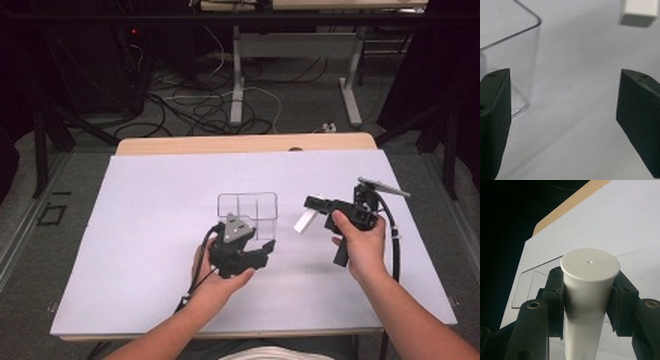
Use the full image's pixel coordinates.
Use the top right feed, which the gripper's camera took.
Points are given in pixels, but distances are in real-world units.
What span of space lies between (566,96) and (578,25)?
4.49 inches

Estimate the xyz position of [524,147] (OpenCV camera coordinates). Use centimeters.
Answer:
(-3.6, 4.4, 18.6)

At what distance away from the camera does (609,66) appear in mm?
263

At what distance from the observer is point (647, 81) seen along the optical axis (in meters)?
0.096

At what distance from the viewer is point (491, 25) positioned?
18.8cm

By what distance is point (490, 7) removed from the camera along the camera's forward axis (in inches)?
6.90

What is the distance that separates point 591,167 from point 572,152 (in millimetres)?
18

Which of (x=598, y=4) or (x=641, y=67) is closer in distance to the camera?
(x=641, y=67)

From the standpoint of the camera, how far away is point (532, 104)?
0.695 feet

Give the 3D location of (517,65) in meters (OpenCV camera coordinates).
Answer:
(-0.034, -0.016, 0.155)

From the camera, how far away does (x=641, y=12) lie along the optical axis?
0.140m

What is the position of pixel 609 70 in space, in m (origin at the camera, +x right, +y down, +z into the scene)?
(0.040, -0.020, 0.259)

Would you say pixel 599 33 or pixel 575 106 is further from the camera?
pixel 599 33

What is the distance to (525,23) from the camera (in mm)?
161

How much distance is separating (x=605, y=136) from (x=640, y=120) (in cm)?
11.7

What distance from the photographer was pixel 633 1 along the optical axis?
0.141 meters

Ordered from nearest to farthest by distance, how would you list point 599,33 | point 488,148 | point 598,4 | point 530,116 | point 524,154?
point 488,148
point 524,154
point 530,116
point 599,33
point 598,4

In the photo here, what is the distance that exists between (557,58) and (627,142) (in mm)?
108

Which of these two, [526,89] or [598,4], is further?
[598,4]

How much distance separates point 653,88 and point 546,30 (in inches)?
8.31

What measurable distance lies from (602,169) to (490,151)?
0.131 m

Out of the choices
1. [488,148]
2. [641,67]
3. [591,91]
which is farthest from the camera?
[641,67]

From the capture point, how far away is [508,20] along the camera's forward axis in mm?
173
